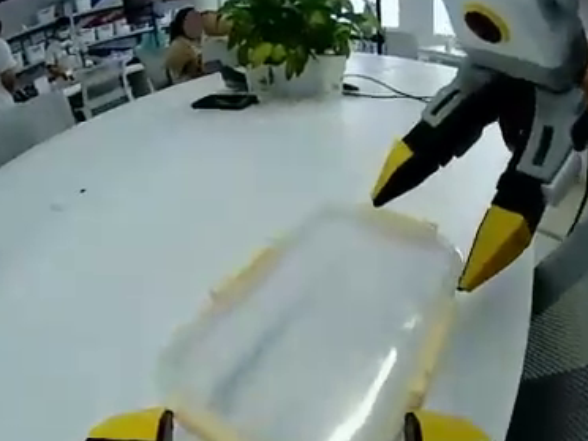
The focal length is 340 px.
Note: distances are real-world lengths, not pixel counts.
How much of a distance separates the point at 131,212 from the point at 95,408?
0.259 meters

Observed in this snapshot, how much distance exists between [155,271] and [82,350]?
0.102 metres

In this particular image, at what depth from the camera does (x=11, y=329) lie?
0.743 ft

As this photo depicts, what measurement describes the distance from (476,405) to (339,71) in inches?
29.51

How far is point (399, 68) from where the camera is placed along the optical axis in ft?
4.243

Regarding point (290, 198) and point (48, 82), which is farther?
point (48, 82)

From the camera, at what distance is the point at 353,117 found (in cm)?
64.8

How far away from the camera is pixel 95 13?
3978mm

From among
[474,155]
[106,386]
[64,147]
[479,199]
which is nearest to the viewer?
[106,386]

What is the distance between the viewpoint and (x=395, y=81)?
1.024 metres

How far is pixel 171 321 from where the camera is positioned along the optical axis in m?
0.240

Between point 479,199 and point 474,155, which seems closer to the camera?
point 479,199

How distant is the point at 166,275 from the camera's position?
284 millimetres

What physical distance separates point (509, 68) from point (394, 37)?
3705 millimetres

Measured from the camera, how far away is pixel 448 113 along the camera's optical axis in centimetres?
19.6

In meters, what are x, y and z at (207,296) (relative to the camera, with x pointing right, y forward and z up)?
(-0.071, 0.263, -0.061)

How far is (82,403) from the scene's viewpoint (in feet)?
0.573

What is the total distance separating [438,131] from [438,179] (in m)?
0.244

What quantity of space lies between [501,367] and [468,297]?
70mm

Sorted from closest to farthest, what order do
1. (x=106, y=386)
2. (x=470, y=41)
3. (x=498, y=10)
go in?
(x=498, y=10)
(x=470, y=41)
(x=106, y=386)

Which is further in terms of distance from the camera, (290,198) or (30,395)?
(290,198)

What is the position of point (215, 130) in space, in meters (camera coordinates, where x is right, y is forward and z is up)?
(-0.150, 0.622, 0.177)

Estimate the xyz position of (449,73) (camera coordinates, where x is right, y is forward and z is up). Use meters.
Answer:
(0.707, 1.314, 0.695)
